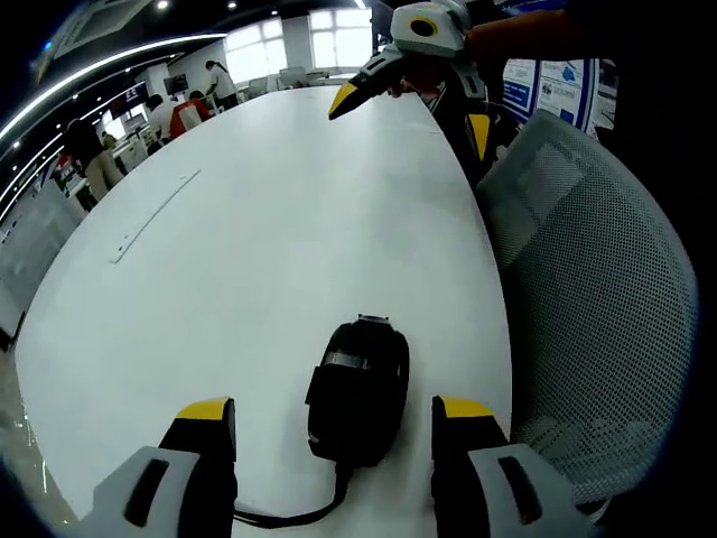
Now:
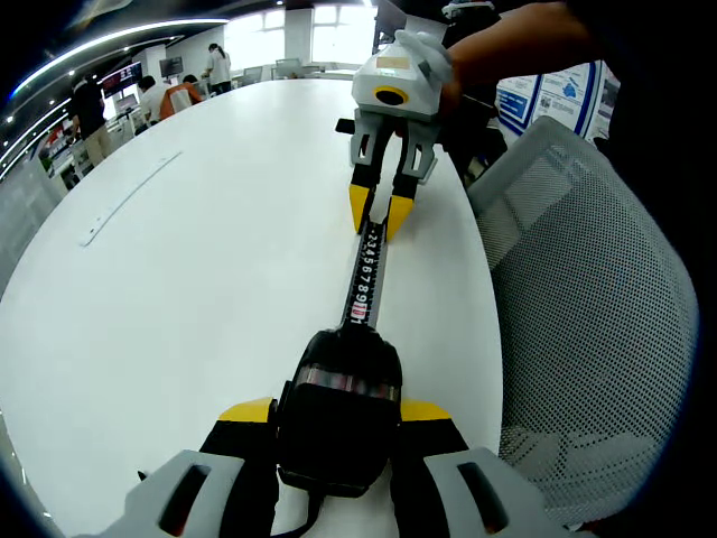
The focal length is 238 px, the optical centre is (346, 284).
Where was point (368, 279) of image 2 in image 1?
moved
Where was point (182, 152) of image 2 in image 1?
[199, 167]
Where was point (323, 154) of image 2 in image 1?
[336, 160]
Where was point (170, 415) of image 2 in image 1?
hidden
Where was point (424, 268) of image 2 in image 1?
[435, 267]
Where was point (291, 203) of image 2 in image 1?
[309, 212]
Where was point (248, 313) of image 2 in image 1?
[274, 315]
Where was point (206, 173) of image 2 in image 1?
[225, 186]
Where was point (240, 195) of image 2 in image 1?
[260, 207]
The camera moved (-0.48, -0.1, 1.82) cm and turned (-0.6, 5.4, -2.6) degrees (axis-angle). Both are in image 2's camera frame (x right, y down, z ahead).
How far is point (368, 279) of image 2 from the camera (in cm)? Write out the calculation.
In image 1: it moved, so can't triangulate
Depth by eye: about 20.4 cm
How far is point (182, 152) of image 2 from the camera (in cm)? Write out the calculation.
In image 1: (199, 167)
Lens distortion: too large to triangulate
Depth by eye: about 39.5 cm
